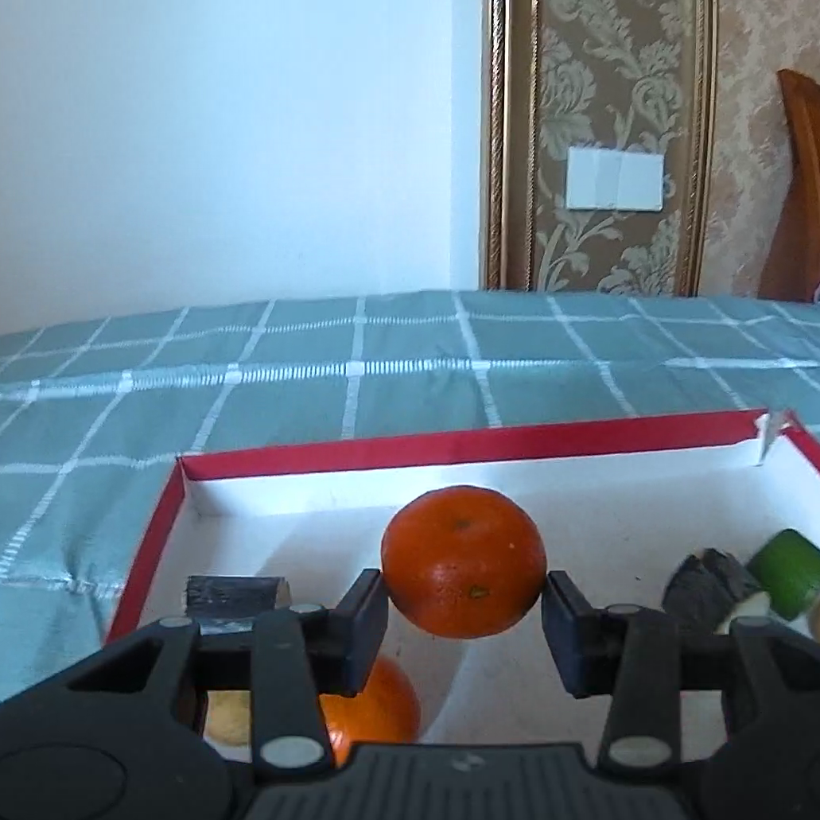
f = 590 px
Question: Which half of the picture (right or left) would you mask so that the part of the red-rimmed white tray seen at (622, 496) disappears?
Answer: right

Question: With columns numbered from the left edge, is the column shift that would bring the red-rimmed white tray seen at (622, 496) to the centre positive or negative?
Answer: negative

